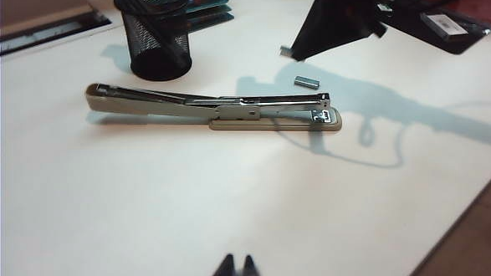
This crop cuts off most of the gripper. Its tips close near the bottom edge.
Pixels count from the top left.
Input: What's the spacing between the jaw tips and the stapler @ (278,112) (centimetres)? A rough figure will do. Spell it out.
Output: Thirty-six centimetres
